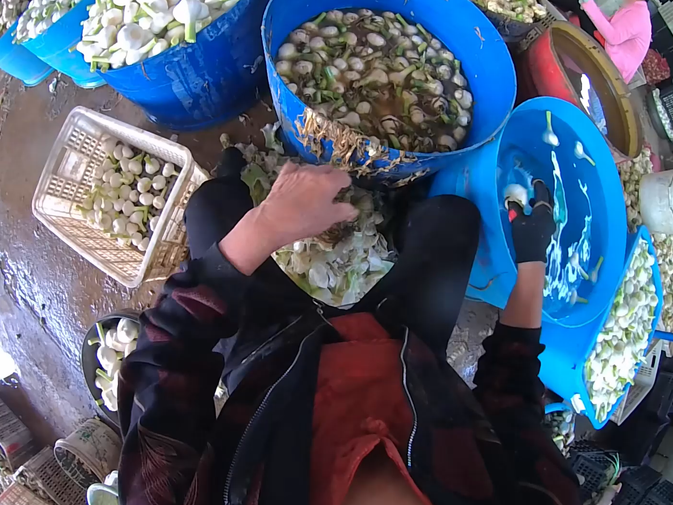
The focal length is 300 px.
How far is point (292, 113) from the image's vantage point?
530mm

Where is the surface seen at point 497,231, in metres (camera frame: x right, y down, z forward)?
(0.316, -0.038, 0.521)

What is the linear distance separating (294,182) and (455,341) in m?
0.924

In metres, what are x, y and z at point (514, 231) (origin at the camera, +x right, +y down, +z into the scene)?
(0.268, -0.030, 0.390)

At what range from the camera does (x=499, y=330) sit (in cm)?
39.4

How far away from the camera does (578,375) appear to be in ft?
2.027

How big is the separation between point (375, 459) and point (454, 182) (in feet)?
2.189

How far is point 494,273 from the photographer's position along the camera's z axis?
59.1cm

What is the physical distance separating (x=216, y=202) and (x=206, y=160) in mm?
552

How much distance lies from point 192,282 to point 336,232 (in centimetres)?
44.0

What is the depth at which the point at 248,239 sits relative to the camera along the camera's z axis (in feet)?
0.918

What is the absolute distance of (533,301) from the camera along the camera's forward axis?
14.10 inches

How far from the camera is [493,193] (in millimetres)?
513

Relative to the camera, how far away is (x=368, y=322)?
18.00 inches

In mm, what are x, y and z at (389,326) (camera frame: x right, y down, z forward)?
(84, 117, 457)

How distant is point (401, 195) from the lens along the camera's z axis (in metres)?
0.952
